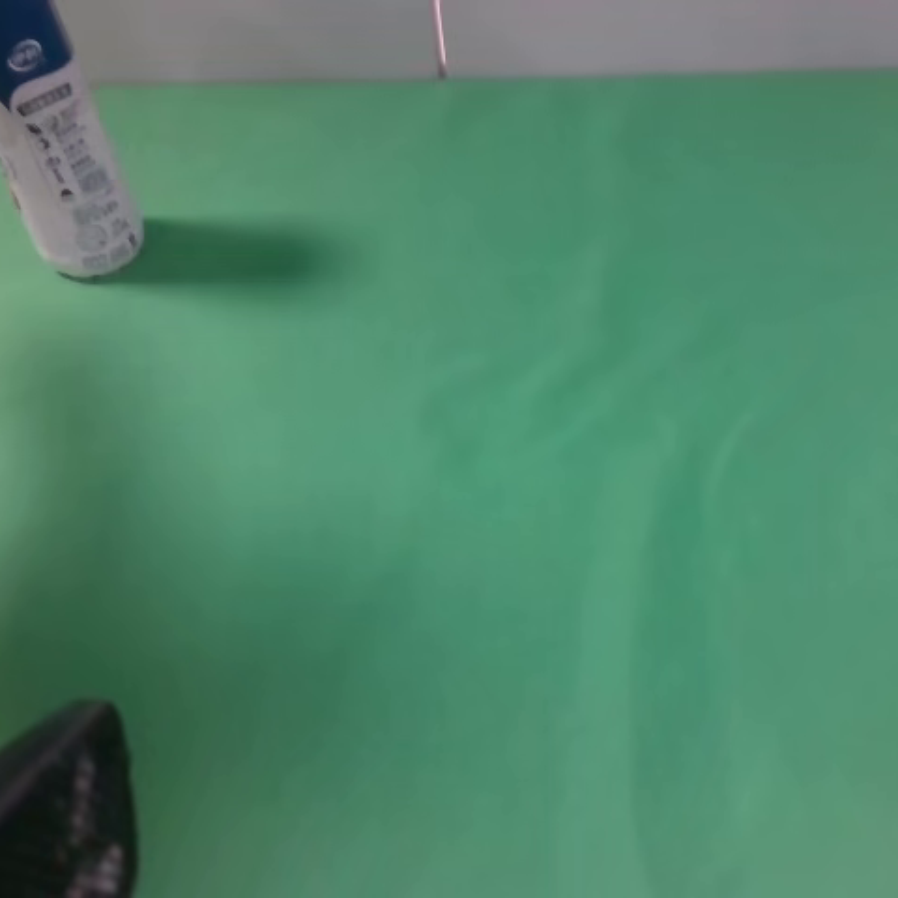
What distance is the blue-capped white bottle from the robot's fingertips? I need it in cm. -> 44.3 cm
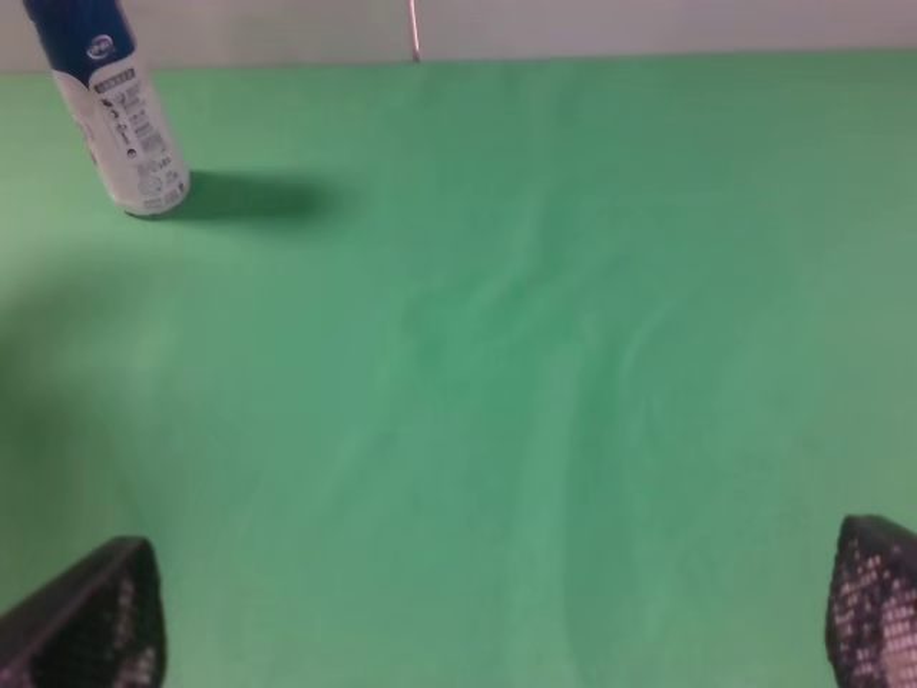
What distance is the blue-capped white bottle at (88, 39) from the robot's fingertips? I need it in cm. -> 43.6 cm
